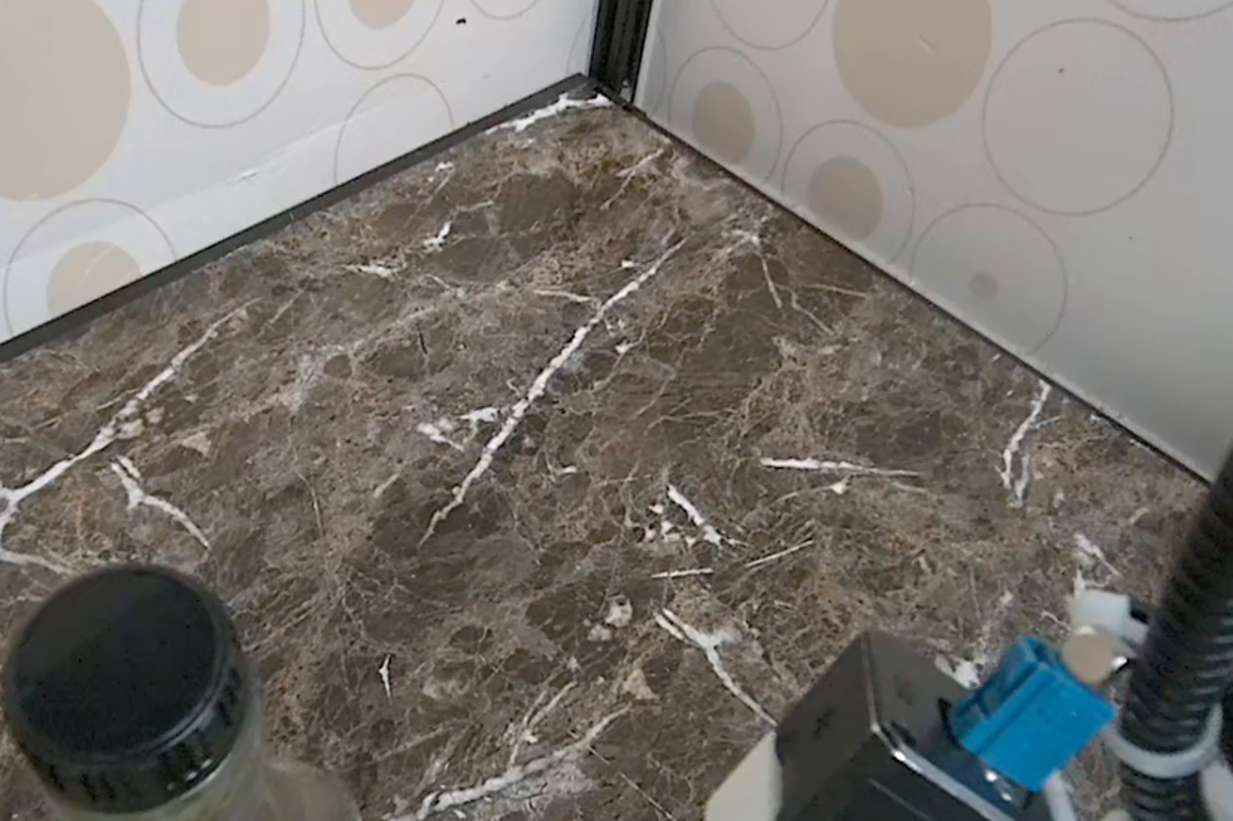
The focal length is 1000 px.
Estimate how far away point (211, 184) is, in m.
0.60
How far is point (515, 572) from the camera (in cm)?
47.0
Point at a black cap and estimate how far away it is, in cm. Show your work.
Position in the image: (129, 684)
Endpoints: (74, 579), (180, 792)
Size in pixels = √((180 − 74)² + (792 − 579)²) = 238 px
Real size ≈ 2.9 cm
Distance from the camera = focal length × real size / size in pixels = 1000 × 2.9 / 238 = 12.2 cm
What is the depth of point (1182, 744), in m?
0.13
